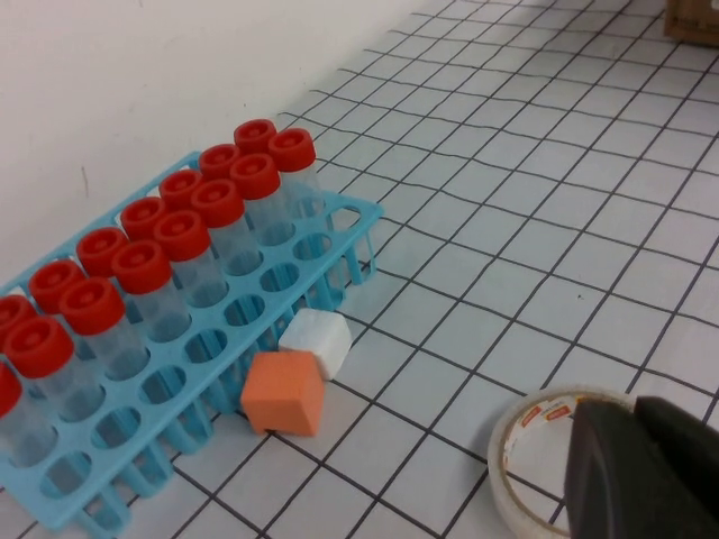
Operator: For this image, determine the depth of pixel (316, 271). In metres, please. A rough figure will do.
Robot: It's 0.43 metres away.
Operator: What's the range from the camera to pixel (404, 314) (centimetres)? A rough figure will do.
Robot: The camera is 46 centimetres from pixel (404, 314).
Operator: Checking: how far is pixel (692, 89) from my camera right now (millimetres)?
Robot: Roughly 619 millimetres.
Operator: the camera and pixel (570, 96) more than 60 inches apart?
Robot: nope
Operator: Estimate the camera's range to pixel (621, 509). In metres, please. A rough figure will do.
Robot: Looks like 0.08 metres.
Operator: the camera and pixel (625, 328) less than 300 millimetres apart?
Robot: nope
